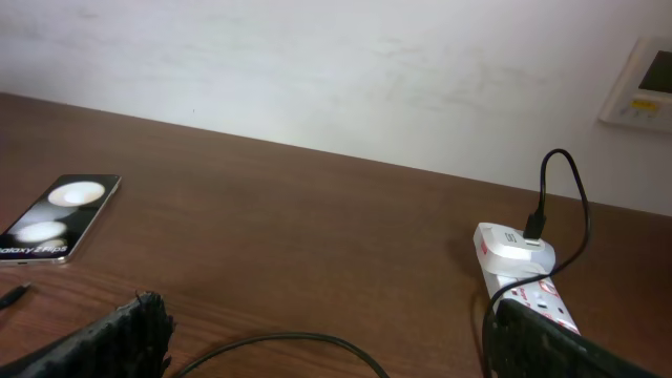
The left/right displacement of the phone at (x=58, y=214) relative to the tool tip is 30.2 cm to the left.
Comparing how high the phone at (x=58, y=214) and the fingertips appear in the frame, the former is higher.
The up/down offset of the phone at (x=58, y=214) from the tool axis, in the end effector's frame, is 10.8 cm down.
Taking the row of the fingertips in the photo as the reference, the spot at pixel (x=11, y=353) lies below it.
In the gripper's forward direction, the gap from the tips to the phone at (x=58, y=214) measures 24.9 cm.
